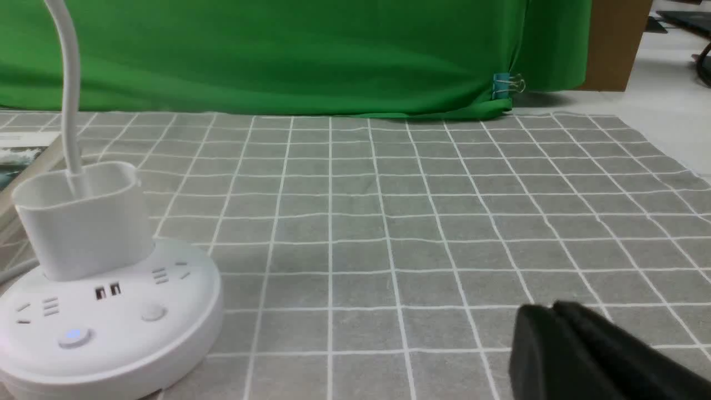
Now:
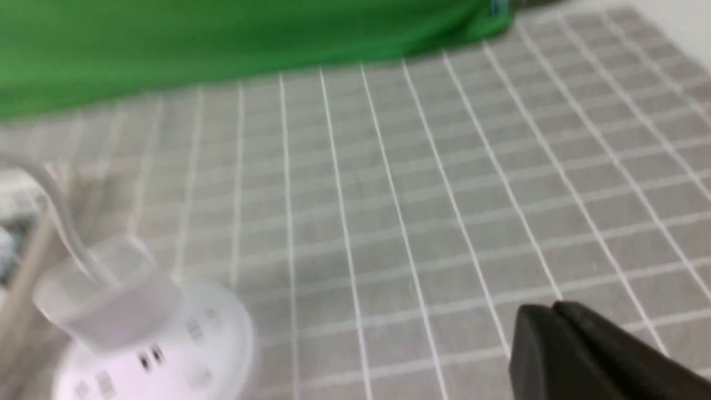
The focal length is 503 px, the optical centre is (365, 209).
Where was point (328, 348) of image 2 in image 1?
[293, 323]
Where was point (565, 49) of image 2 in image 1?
[554, 135]
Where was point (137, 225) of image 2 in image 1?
hidden
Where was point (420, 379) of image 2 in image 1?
[387, 365]
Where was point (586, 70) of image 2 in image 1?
[574, 152]
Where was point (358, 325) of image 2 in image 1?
[329, 308]
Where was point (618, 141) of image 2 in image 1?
[600, 204]
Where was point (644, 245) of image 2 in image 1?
[624, 285]
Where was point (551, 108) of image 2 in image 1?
[539, 172]
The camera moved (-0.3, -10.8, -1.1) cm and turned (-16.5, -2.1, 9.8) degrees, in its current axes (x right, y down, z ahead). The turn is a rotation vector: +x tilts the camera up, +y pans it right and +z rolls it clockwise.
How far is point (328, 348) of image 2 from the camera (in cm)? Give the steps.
In image 1: (293, 323)
Lens distortion: small
With the camera's turn undone = (293, 323) rotated by (16.5, 2.1, -9.8) degrees = (321, 185)
Parallax in y = 185 - 348 = -163 px
Pixels from centre = 185 - 209 = -24 px
Depth = (focal length · move down - pixels from centre · move ahead) / parallax = (503 · (-10.8) - (-24) · (-1.1)) / (-163) = (-5432.4 - 26.4) / (-163) = -5458.8 / (-163) = 33.5 cm
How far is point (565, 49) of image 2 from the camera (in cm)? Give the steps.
In image 1: (554, 135)
Lens distortion: small
With the camera's turn undone = (554, 135) rotated by (16.5, 2.1, -9.8) degrees = (565, -64)
Parallax in y = -64 - 49 = -113 px
Pixels from centre = -64 - 209 = -273 px
Depth = (focal length · move down - pixels from centre · move ahead) / parallax = (503 · (-10.8) - (-273) · (-1.1)) / (-113) = (-5432.4 - 300.3) / (-113) = -5732.7 / (-113) = 50.7 cm
